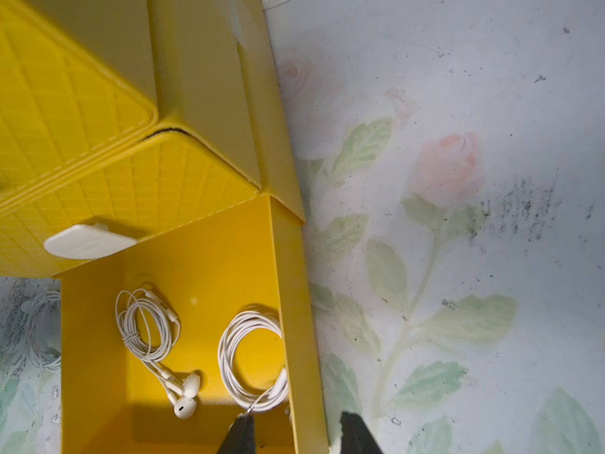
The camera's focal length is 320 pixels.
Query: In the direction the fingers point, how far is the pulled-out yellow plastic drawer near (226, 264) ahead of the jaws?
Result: 169 mm.
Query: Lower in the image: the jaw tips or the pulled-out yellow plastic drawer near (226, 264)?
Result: The jaw tips.
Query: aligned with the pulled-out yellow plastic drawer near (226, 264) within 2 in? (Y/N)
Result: N.
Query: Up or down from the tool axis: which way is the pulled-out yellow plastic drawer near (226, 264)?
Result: Down.
